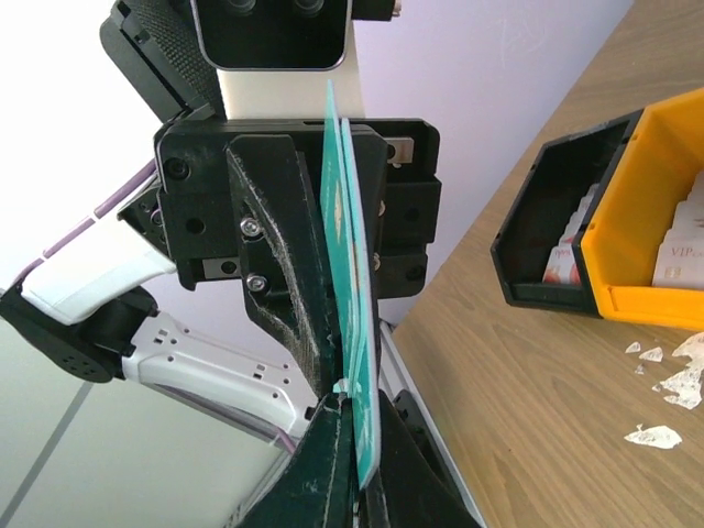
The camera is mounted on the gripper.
* **real distance the point at x=204, y=372 to the point at x=369, y=395:** 394 mm
* **camera distance the point at x=415, y=77 minus the point at x=369, y=395:** 598 mm
* **the point at x=295, y=52 to the point at x=662, y=286 straight line:** 346 mm
* **the point at x=295, y=52 camera depth:** 129 mm
* **the point at x=204, y=372 z-depth:** 423 mm
